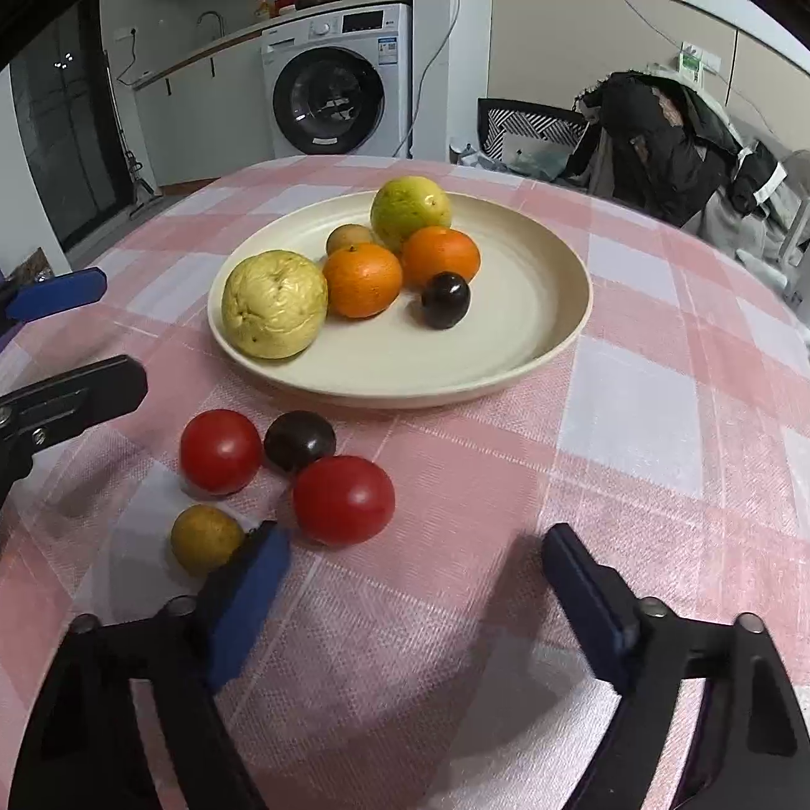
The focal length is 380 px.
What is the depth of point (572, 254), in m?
0.191
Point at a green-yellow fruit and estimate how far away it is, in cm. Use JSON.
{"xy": [410, 204], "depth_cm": 18.7}
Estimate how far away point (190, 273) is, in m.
0.231
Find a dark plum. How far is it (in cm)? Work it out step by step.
Pixel: (445, 300)
Edge pixels: (419, 301), (470, 301)
Span in the image = 470 − 419 = 51 px
Actual span ≈ 2.4 cm
Depth = focal length × actual span / span in the image = 380 × 2.4 / 51 = 17.9 cm
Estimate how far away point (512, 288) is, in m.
0.207
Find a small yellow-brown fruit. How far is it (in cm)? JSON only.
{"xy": [205, 538], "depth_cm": 10.1}
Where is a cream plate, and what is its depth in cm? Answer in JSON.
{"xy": [541, 337], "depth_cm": 18.0}
